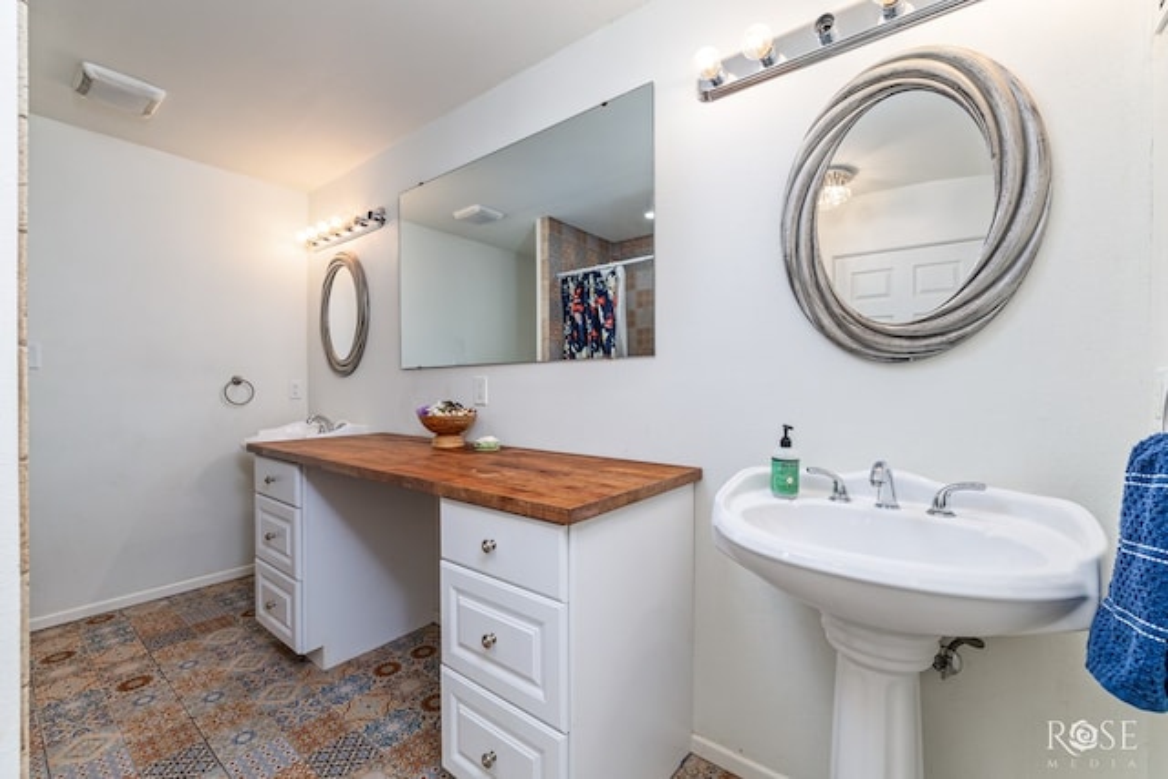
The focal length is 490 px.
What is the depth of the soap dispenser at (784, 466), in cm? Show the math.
Edges: (787, 423), (785, 499)
True size ≈ 18.4 cm
Size in the image = sqrt((787 - 785)^2 + (499 - 423)^2) = 76 px
Distance from the camera = focal length * true size / size in the image = 490 * 18.4 / 76 = 118.6 cm
